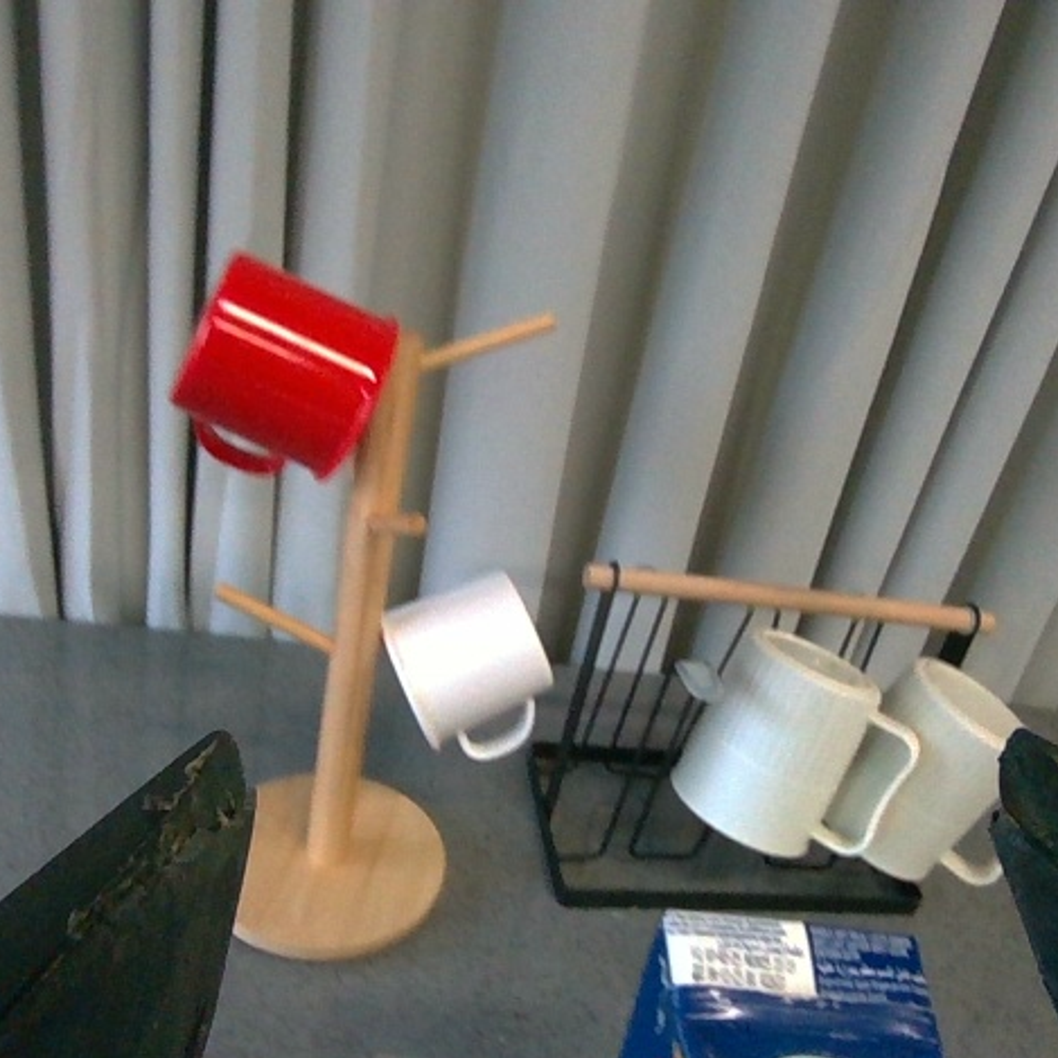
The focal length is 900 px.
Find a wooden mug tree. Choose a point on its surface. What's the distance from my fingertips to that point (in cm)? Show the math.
Where the fingertips would meet: at (605, 745), depth ~ 10.2 cm
Wooden mug tree: at (348, 856), depth ~ 48.1 cm
Ahead = object depth - fingertip depth = 48.1 - 10.2 = 37.9 cm
Right of the fingertips ~ -10.4 cm
Down from the fingertips ~ 13.9 cm
Straight-line distance = sqrt(ahead**2 + right**2 + down**2) = sqrt(37.9**2 + (-10.4)**2 + 13.9**2) = 41.7 cm
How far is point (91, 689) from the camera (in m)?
0.590
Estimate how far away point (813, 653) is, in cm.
49.9
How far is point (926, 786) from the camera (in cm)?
46.0
